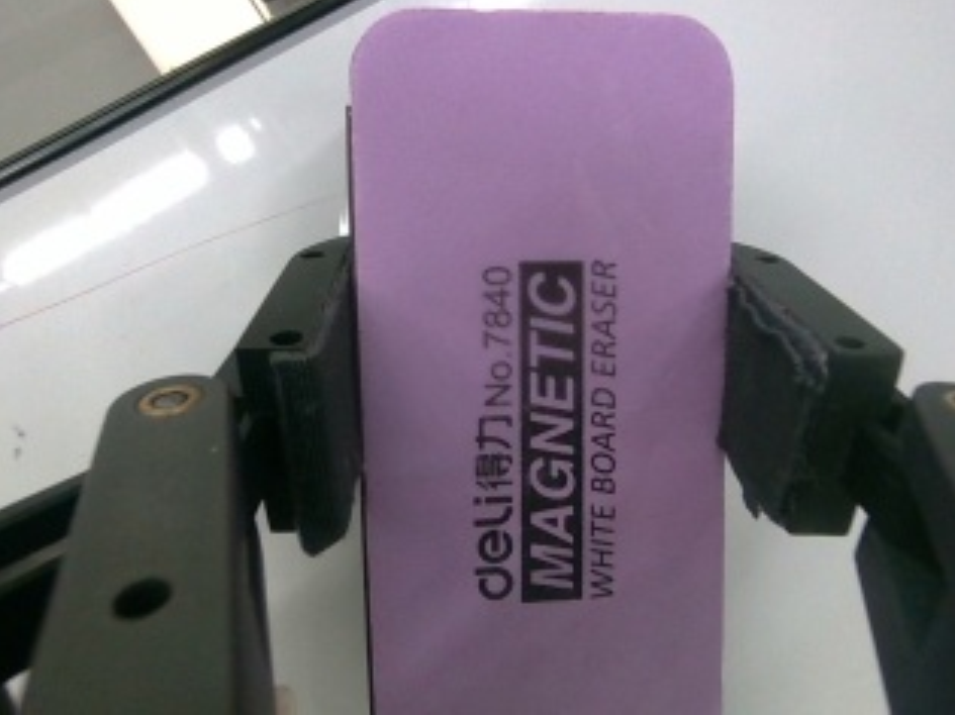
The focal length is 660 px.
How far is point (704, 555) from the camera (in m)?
0.106
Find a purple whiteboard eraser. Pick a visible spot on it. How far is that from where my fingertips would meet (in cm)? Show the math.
Where the fingertips would meet: at (520, 323), depth ≈ 10.8 cm
Purple whiteboard eraser: at (541, 119), depth ≈ 9.8 cm
Forward = object depth − fingertip depth = 9.8 − 10.8 = -1.0 cm
Right of the fingertips ≈ 0.3 cm
Down from the fingertips ≈ -3.0 cm
Total distance = √(forward² + right² + down²) = √((-1.0)² + 0.3² + (-3.0)²) = 3.2 cm
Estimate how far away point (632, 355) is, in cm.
10.3
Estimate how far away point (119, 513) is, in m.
0.061
